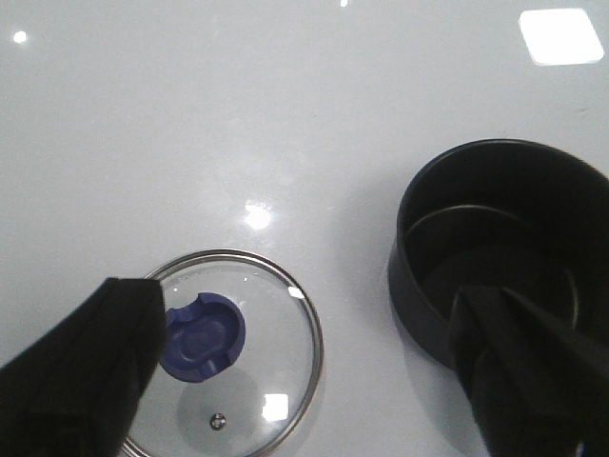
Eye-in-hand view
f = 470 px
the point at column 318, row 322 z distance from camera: 37 cm
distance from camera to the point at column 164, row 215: 44 cm
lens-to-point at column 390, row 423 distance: 35 cm
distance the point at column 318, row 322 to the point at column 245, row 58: 32 cm
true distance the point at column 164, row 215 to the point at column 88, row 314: 36 cm
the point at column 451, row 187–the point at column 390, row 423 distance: 19 cm
